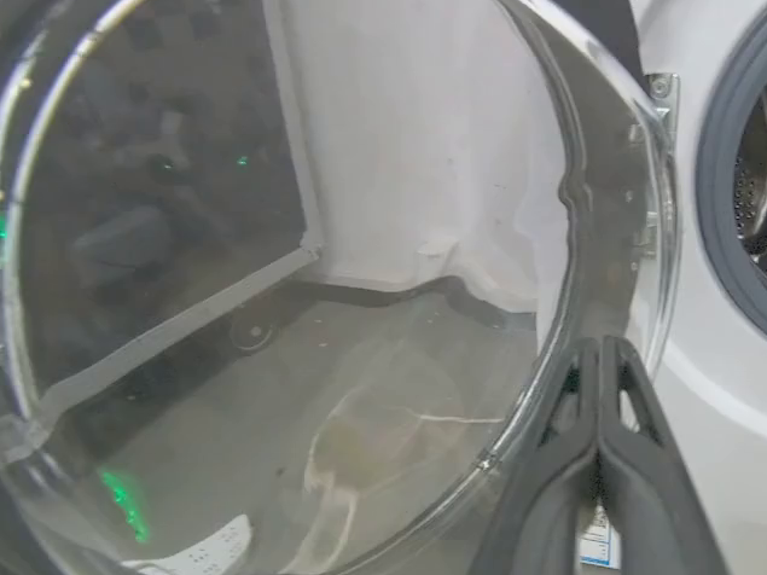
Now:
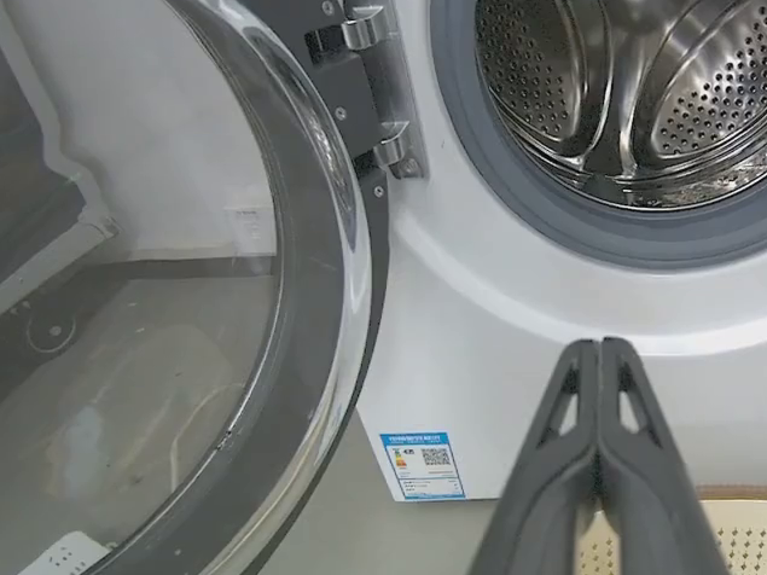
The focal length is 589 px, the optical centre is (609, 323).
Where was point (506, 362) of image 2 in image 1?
[688, 439]
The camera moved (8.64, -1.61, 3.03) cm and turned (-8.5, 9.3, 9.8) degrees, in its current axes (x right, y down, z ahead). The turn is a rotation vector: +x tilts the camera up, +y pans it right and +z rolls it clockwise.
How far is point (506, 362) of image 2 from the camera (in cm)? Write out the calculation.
Same point in image 1: (688, 439)
Lens distortion: small
Without the rotation = (688, 439) rotated by (8.5, -9.3, -9.8) degrees = (602, 343)
Parallax in x = 602 - 506 = 96 px
Pixels from centre = 602 - 609 = -7 px
Depth = (focal length × move right - pixels from centre × move ahead) / parallax = (589 × 8.64 - (-7) × 3.03) / 96 = (5088.96 - (-21.21)) / 96 = 5110.17 / 96 = 53.2 cm
